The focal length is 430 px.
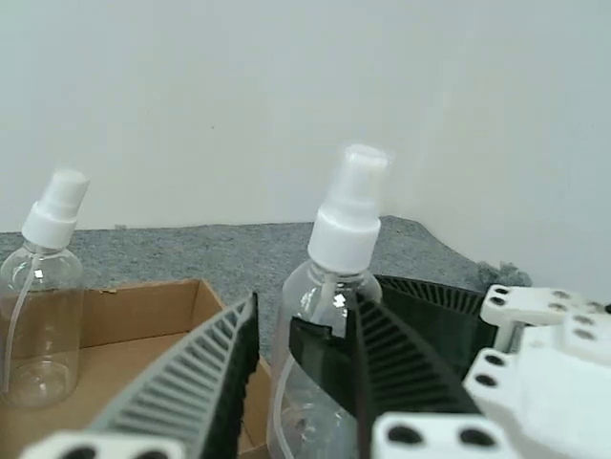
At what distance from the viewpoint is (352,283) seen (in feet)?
0.52

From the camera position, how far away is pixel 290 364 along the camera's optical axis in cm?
15.5

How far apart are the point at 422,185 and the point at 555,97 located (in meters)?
0.24

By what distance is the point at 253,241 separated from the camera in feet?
1.85

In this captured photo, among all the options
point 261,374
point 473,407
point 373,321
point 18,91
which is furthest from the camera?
point 18,91

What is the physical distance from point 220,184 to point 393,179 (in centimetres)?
34.2

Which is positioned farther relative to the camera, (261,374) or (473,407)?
(261,374)

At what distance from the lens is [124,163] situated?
18.52 inches

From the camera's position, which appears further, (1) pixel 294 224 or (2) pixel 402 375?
(1) pixel 294 224

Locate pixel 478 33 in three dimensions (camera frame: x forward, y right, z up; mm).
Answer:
(646, 261, 295)

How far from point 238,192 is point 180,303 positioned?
260 mm

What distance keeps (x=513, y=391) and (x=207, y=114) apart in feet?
1.51

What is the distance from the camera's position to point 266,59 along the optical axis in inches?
20.25

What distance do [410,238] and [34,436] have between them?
58.7cm

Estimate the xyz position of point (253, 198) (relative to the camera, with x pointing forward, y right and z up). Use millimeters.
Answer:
(600, -70, 47)

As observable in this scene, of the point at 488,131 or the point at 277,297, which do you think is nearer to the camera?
the point at 277,297

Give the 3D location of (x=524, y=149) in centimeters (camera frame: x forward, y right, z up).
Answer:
(61.3, 31.3, 11.6)

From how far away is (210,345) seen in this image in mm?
104

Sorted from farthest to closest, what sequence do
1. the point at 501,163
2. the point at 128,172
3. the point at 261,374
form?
the point at 501,163, the point at 128,172, the point at 261,374

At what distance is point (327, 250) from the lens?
0.497 ft

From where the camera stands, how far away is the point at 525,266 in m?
0.63

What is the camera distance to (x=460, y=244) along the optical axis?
71.1 centimetres

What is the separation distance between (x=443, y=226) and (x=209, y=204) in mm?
400
